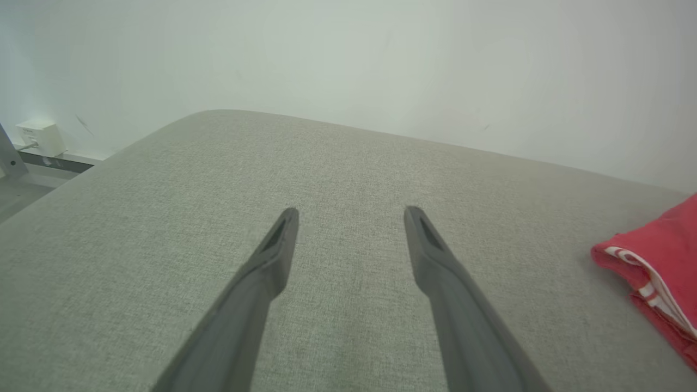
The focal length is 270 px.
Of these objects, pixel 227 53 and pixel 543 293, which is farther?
pixel 227 53

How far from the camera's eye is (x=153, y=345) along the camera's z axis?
151 millimetres

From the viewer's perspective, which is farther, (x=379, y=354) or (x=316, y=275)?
(x=316, y=275)

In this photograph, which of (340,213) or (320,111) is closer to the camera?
(340,213)

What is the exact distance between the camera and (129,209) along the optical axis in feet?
0.749

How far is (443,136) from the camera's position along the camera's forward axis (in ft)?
2.017

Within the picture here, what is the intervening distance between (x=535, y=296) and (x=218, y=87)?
0.679 metres

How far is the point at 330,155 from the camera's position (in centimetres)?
32.9

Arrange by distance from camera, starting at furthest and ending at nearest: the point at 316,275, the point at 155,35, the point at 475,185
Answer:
1. the point at 155,35
2. the point at 475,185
3. the point at 316,275

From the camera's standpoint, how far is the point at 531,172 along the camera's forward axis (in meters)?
0.380

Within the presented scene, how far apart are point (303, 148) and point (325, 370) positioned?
258mm

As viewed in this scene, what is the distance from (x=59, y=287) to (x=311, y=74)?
532mm

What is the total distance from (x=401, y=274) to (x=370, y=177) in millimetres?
129

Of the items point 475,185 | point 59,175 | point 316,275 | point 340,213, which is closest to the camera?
point 316,275

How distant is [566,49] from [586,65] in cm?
5.9

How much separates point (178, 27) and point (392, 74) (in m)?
0.453

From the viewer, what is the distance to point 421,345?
168mm

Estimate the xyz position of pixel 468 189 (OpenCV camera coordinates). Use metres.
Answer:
(0.139, -0.020, 0.307)

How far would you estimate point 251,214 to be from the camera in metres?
0.233

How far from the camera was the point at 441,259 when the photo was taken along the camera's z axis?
77 mm

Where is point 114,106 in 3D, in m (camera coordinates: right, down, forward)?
(-0.585, -0.248, 0.628)

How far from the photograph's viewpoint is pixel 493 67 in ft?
1.726

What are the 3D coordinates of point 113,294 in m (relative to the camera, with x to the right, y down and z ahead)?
(-0.159, 0.060, 0.170)
